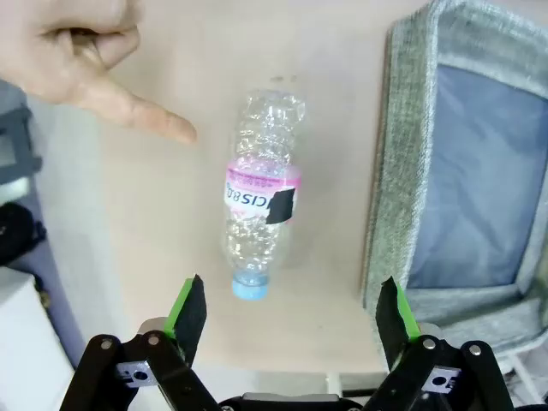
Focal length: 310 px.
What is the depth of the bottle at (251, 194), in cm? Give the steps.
Real size ≈ 5.3 cm
Endpoints: (224, 191), (297, 199)
Size in pixels = √((297 - 224)² + (199 - 191)²) = 73 px
Distance from the camera = focal length · real size / size in pixels = 310 · 5.3 / 73 = 22.5 cm
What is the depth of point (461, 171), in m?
0.243
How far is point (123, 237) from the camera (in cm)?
29.6
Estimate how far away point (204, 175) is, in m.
0.267
